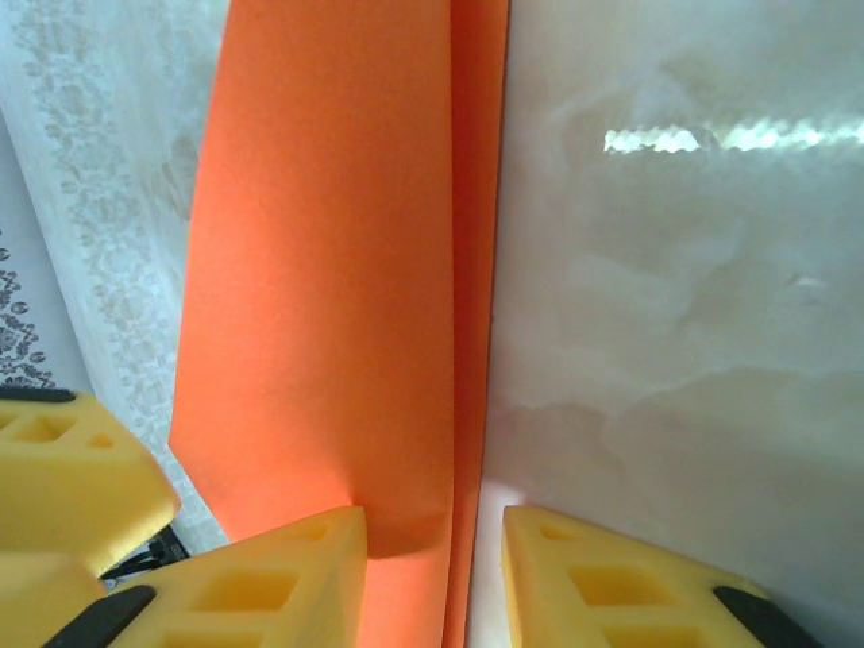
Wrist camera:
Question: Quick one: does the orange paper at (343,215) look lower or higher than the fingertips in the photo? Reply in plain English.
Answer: The orange paper at (343,215) is higher in the photo.

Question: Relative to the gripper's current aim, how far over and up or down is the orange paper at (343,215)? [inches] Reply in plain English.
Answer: The move is 0.5 inches to the left and 2.1 inches up.

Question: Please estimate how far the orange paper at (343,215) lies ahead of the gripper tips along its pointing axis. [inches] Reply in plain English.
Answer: Looks like 0.4 inches.

